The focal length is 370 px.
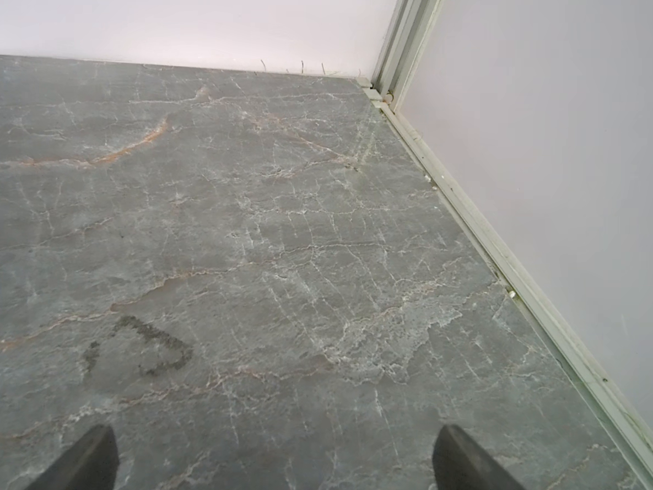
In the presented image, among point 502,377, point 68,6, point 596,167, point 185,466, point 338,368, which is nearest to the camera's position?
point 185,466

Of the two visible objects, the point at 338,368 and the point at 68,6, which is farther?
the point at 68,6

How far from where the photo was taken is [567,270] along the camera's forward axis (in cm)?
32.3

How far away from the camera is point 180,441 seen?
15.3 cm

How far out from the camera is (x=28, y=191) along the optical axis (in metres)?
0.21

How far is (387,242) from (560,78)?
0.617ft

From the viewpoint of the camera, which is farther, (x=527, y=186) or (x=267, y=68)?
(x=267, y=68)

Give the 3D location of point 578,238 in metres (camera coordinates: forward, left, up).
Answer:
(0.314, -0.188, 0.005)

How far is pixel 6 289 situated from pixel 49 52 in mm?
289

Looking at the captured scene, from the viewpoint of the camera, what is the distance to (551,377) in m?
0.23

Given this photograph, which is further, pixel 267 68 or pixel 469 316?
pixel 267 68

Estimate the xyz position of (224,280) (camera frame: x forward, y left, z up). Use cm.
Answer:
(21.1, 6.1, -1.9)

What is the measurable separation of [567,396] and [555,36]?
0.25 metres

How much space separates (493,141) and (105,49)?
400 millimetres

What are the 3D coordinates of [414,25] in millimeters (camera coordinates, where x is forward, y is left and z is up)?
(439, -97, 236)

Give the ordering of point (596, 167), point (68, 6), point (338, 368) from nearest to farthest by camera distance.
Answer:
point (338, 368), point (596, 167), point (68, 6)

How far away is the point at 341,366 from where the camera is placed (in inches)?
7.82

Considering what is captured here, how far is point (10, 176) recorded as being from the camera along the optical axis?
215 mm

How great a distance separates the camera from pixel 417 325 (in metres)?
0.23

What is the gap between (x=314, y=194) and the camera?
283 millimetres

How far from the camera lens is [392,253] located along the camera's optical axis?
26.4 cm

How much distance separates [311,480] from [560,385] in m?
0.15

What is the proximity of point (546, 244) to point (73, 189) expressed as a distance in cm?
36.6
